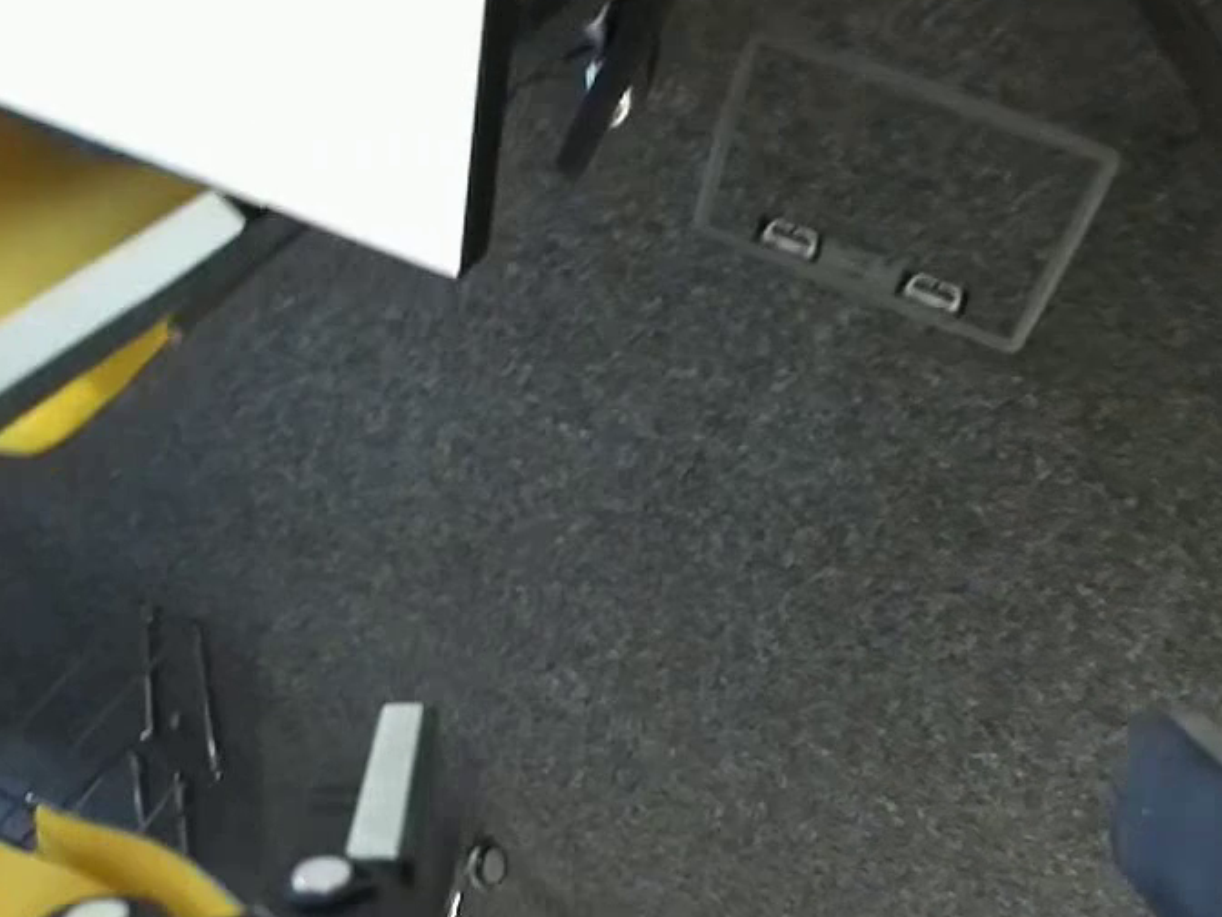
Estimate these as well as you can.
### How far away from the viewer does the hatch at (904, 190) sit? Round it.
45 in.

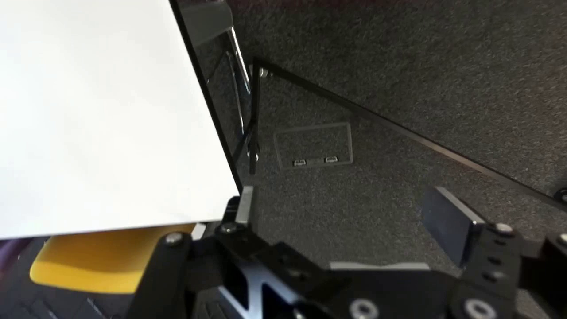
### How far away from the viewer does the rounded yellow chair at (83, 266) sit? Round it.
34 in.

